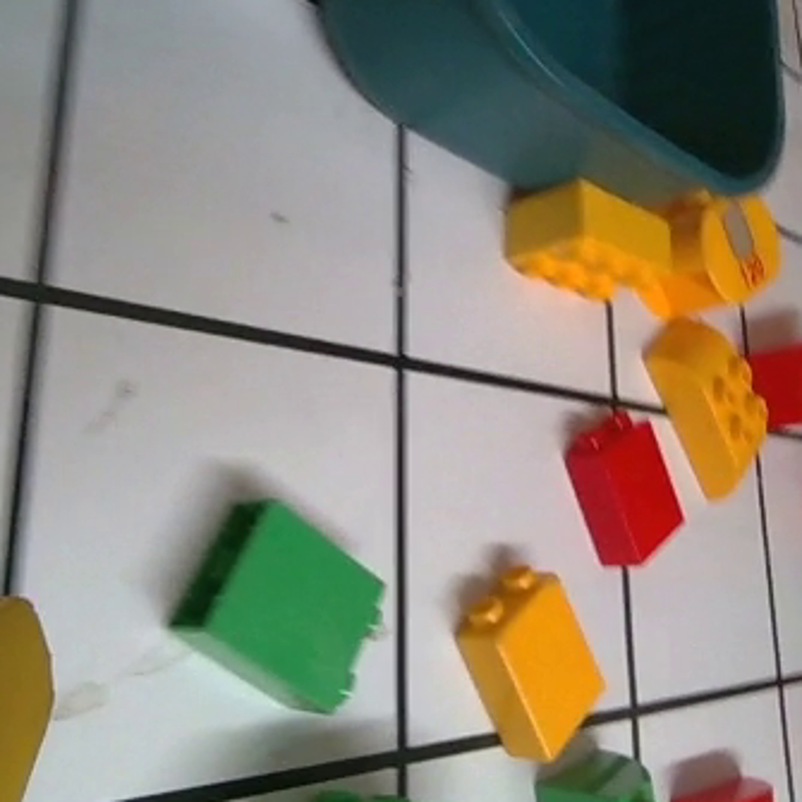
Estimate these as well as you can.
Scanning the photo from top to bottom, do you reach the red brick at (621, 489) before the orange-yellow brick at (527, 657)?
yes
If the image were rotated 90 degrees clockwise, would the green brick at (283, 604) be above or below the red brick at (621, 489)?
above
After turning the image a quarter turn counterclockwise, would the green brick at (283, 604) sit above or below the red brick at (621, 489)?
below
